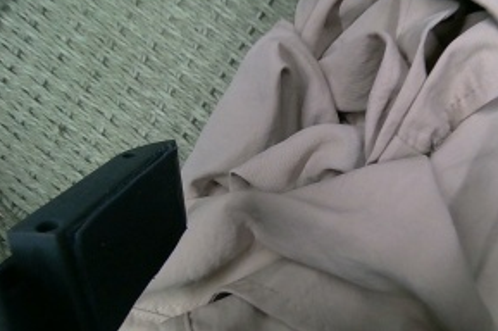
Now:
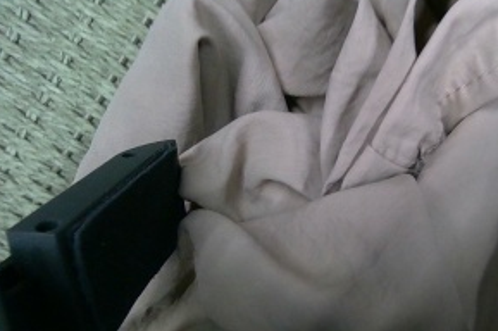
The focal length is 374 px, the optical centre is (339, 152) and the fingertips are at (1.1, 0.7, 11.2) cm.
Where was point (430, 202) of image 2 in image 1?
[438, 174]
